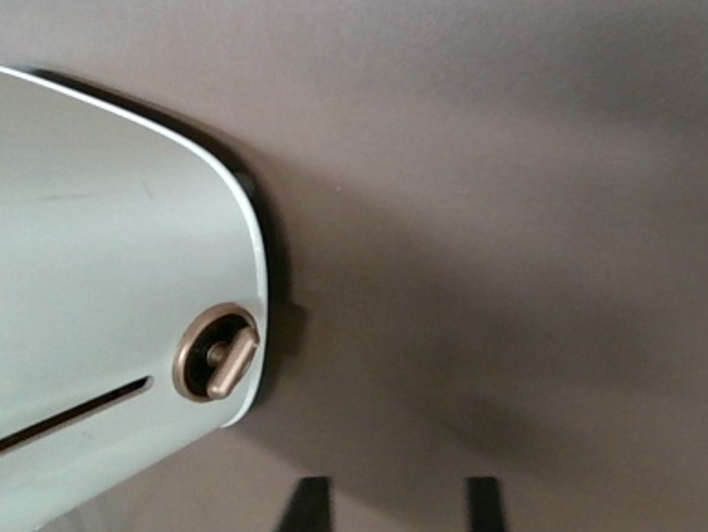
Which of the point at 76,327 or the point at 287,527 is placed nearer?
the point at 287,527

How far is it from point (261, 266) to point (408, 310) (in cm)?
6.1

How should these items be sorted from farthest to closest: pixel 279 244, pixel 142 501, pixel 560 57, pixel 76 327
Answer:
pixel 142 501 → pixel 279 244 → pixel 76 327 → pixel 560 57

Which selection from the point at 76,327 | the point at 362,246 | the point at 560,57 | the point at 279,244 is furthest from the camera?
the point at 279,244

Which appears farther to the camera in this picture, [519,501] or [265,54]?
[265,54]

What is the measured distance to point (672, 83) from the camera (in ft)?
0.62

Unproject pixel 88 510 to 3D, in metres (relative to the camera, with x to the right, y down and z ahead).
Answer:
(-0.168, 0.157, 0.479)

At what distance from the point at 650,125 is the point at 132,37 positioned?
235 millimetres

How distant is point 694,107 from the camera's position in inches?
7.36

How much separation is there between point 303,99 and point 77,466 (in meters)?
0.15

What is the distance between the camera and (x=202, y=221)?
268 millimetres

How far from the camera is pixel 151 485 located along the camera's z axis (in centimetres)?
42.2

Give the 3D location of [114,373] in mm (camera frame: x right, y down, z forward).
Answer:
(-77, 35, 243)

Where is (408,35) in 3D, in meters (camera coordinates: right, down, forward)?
(0.019, -0.079, 0.239)

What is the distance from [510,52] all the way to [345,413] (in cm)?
16.6

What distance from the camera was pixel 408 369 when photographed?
0.910 ft

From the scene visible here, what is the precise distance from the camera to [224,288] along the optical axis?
0.27 meters

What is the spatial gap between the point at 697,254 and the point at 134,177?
0.632ft

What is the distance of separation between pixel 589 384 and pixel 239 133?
17.3 cm

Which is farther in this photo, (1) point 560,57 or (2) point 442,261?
(2) point 442,261

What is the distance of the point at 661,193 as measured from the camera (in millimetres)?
198

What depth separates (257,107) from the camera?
29.1cm

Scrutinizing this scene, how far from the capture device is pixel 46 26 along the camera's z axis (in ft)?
1.20
